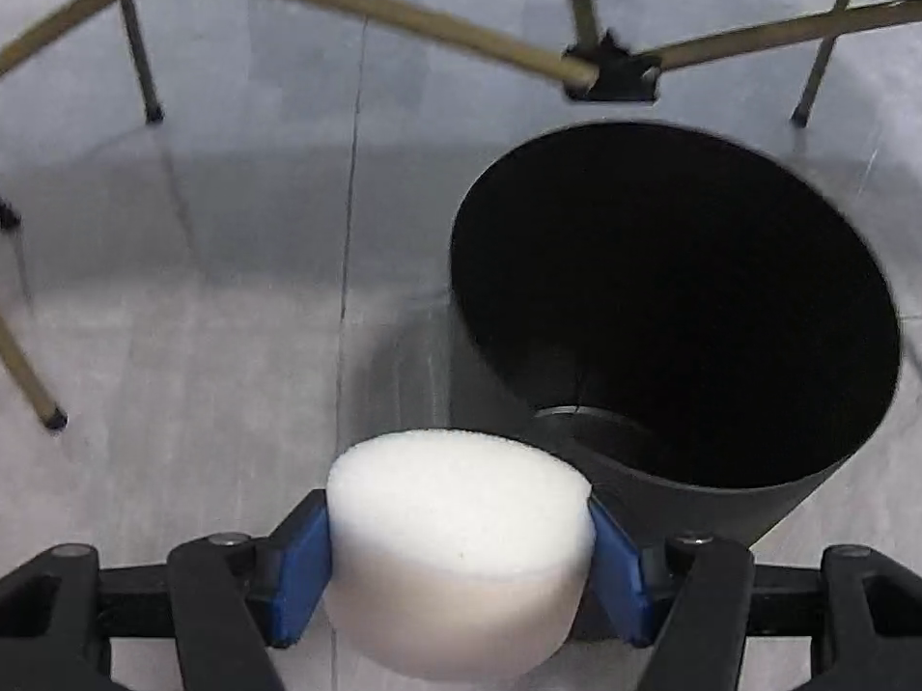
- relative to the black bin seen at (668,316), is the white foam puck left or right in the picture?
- left
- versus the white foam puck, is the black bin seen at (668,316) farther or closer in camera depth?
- farther
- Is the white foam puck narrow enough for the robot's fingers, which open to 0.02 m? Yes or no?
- no
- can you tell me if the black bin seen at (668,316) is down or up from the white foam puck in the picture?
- up
